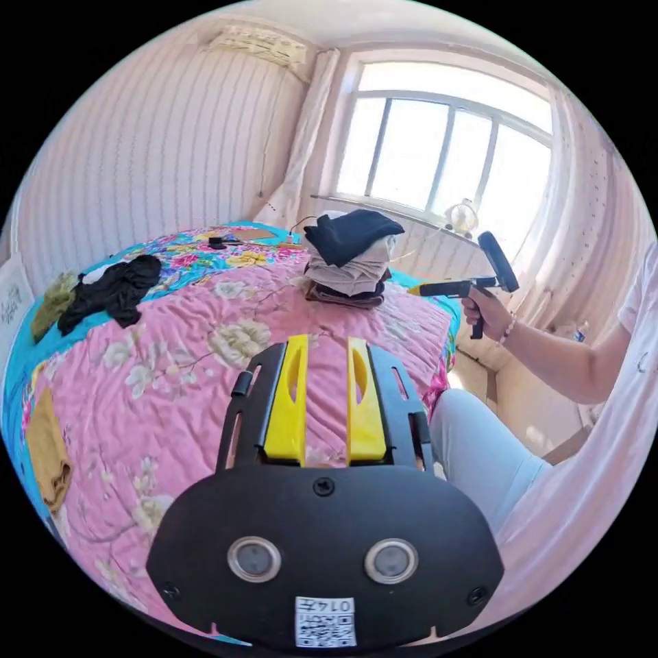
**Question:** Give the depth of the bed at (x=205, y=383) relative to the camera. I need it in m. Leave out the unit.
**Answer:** 0.416

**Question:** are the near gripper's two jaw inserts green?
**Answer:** no, they're yellow

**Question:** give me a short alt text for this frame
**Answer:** Gripper view of clothes on a floral bed

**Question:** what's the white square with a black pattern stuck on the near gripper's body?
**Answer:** a QR code label

